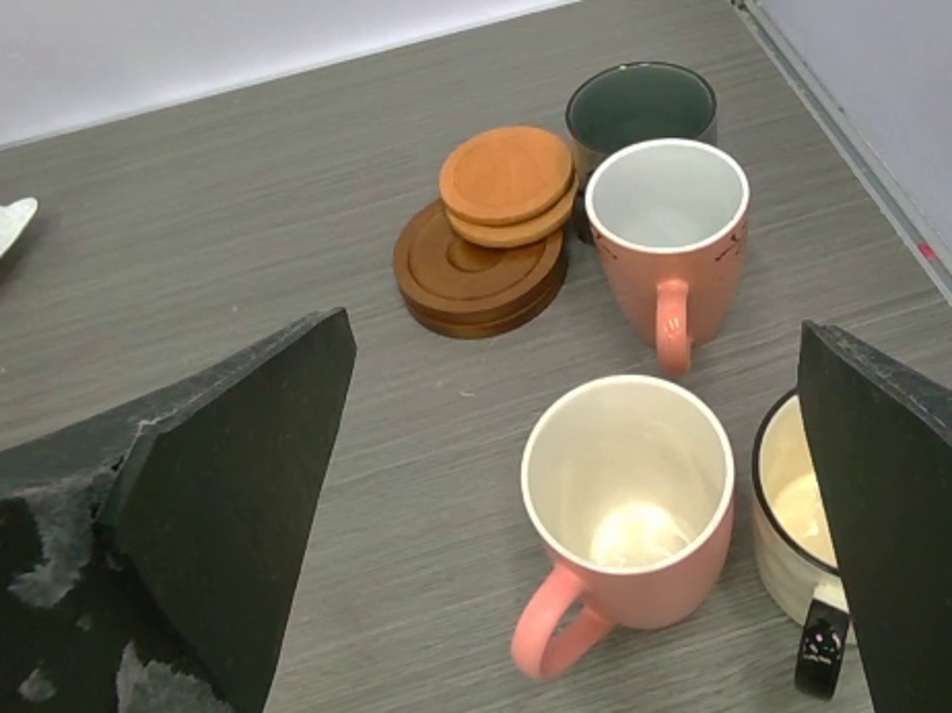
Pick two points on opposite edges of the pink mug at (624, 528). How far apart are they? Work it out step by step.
True size ≈ 9.9 cm
Edge pixels: (619, 625), (633, 376)
Size in the image = √((633 - 619)² + (625 - 376)²) = 249 px
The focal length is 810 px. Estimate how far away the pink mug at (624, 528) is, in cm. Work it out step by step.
Distance = focal length · true size / size in the image = 810 · 9.9 / 249 = 32.2 cm
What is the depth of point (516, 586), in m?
0.38
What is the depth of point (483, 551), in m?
0.40
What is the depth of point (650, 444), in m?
0.35
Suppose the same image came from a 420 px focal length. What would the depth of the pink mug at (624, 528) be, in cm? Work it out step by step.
Distance = focal length · true size / size in the image = 420 · 9.9 / 249 = 16.7 cm
